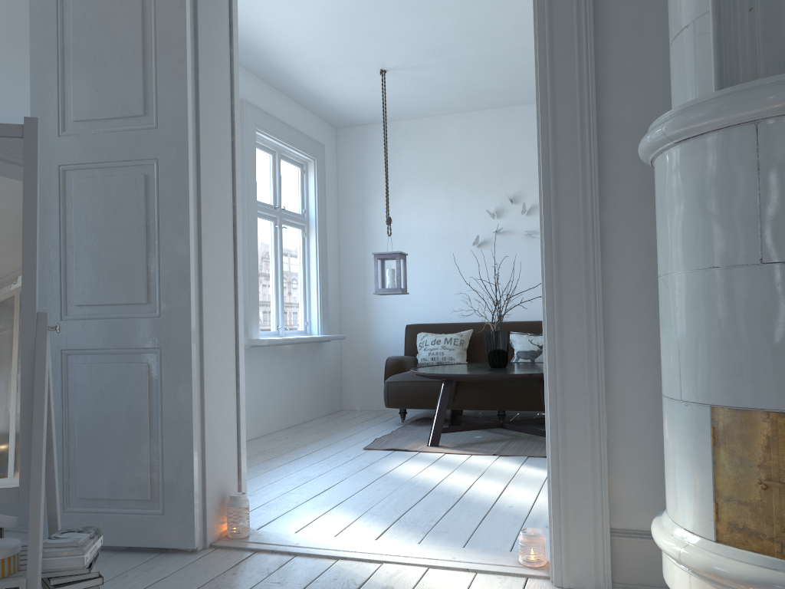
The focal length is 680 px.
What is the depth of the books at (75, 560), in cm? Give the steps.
Endpoints: (42, 570), (98, 554)
Real size ~ 17.1 cm
Size in the image = sqrt((98 - 42)**2 + (570 - 554)**2) = 58 px
Depth = focal length * real size / size in the image = 680 * 17.1 / 58 = 200.5 cm
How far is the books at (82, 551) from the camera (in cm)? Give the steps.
Endpoints: (43, 550), (101, 546)
Real size ~ 17.1 cm
Size in the image = sqrt((101 - 43)**2 + (550 - 546)**2) = 58 px
Depth = focal length * real size / size in the image = 680 * 17.1 / 58 = 200.5 cm
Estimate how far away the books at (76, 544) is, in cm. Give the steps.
Endpoints: (42, 544), (101, 537)
Real size ~ 17.4 cm
Size in the image = sqrt((101 - 42)**2 + (544 - 537)**2) = 59 px
Depth = focal length * real size / size in the image = 680 * 17.4 / 59 = 200.5 cm
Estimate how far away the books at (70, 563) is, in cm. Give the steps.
Endpoints: (42, 569), (96, 560)
Real size ~ 16.3 cm
Size in the image = sqrt((96 - 42)**2 + (569 - 560)**2) = 55 px
Depth = focal length * real size / size in the image = 680 * 16.3 / 55 = 201.5 cm
